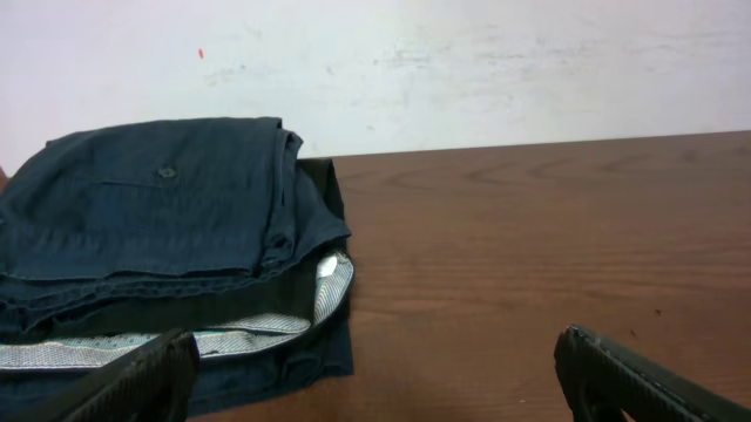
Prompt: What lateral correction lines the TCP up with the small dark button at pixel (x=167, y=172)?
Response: left 17.9 cm

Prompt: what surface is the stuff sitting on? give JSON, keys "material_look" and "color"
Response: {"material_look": "wood grain", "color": "brown"}

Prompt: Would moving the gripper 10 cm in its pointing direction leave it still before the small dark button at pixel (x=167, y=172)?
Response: yes

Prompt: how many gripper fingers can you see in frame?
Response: two fingers

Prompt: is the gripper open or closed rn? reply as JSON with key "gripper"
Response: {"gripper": "open"}

